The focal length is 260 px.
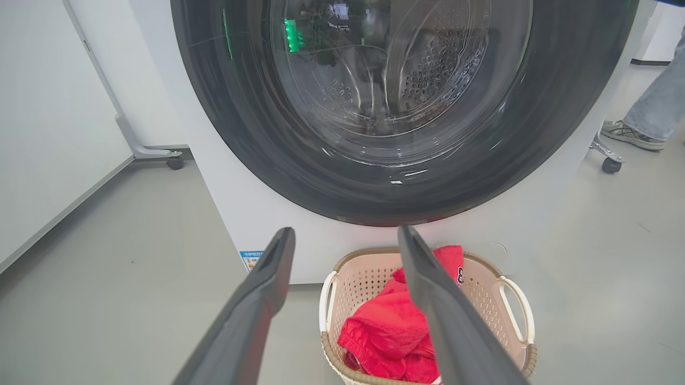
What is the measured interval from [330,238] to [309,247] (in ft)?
0.148

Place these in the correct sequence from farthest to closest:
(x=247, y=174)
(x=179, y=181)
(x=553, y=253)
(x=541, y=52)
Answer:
(x=179, y=181)
(x=553, y=253)
(x=247, y=174)
(x=541, y=52)

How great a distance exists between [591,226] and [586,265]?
0.161 m

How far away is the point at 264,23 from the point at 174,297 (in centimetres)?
57.4

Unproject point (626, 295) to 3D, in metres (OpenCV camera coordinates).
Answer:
(0.581, 0.221, 0.507)

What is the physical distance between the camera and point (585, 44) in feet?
0.814

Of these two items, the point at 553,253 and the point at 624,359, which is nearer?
the point at 624,359

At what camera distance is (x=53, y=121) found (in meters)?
0.659

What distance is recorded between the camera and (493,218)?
0.435m

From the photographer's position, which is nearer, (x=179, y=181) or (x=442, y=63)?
(x=442, y=63)

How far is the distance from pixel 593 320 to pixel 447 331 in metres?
0.637

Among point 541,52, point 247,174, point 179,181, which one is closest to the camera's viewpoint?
point 541,52

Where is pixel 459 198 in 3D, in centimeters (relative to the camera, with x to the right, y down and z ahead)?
(16.1, 1.6, 35.9)

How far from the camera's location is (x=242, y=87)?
30.1cm

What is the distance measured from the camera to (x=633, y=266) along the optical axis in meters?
0.565

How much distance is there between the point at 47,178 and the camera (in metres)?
0.652

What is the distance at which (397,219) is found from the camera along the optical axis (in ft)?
1.276

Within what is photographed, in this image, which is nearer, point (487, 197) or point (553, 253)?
point (487, 197)

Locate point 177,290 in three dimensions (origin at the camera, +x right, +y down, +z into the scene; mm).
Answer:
(-365, 228, 575)

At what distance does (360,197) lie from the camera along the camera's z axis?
374mm

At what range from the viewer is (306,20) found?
30.3 cm

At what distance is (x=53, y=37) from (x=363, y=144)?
905 millimetres

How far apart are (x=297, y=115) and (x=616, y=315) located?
688 millimetres
